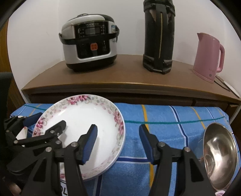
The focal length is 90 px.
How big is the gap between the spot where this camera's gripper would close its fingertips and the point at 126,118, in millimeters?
62

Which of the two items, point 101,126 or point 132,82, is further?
point 132,82

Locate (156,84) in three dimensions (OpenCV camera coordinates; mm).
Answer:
(97, -47, 212)

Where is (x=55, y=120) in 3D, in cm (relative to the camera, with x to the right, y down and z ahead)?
(-13.9, 3.8, 17.0)

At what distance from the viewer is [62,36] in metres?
0.207

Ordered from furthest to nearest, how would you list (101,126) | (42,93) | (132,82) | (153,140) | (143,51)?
(143,51), (42,93), (132,82), (101,126), (153,140)

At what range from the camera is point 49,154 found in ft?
0.181

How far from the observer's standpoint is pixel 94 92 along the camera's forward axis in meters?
0.248

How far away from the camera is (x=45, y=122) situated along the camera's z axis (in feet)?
0.492

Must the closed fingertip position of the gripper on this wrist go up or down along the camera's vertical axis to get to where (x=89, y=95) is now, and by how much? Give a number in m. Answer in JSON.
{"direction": "up", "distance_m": 0.053}

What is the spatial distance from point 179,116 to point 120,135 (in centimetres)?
15.8

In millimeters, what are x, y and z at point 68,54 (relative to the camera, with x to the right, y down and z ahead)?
(-167, -163, 246)

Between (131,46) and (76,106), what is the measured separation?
19.65 inches

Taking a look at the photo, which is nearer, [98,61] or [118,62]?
[98,61]

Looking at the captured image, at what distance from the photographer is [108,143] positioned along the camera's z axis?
5.52 inches

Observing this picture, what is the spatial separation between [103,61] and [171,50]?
0.779ft

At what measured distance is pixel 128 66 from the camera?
32.0 centimetres

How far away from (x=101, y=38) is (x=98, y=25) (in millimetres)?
46

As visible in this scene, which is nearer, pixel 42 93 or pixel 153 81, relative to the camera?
pixel 153 81

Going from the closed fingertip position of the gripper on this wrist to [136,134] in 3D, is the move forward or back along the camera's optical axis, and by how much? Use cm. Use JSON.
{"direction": "forward", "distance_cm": 3.0}

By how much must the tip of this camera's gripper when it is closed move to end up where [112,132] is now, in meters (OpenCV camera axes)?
(-0.011, 0.013, 0.024)

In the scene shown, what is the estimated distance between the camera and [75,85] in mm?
228

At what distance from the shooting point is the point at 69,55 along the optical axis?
0.243 metres

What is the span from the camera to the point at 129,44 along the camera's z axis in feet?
1.591

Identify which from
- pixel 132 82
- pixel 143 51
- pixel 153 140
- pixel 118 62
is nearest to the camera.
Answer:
pixel 153 140

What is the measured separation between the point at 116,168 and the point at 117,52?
58.9cm

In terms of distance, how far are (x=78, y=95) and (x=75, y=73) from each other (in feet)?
0.443
